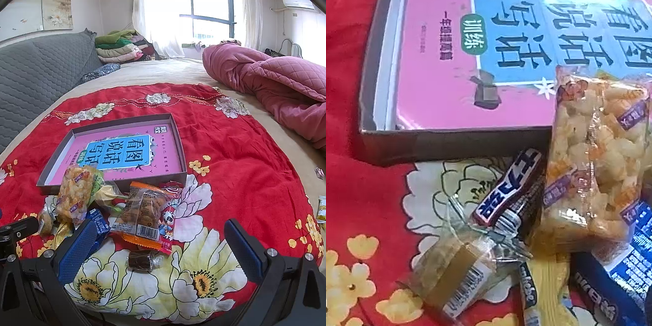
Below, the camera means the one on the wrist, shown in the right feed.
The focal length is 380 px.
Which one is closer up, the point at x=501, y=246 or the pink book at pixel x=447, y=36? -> The point at x=501, y=246.
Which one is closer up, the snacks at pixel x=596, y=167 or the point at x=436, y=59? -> The snacks at pixel x=596, y=167.
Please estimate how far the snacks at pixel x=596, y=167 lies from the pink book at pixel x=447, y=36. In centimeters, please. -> ~17.4 centimeters.
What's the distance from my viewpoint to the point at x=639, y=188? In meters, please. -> ~0.172 meters.
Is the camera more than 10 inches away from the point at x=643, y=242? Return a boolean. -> False
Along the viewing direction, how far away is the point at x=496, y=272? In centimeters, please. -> ~17.3 centimeters.
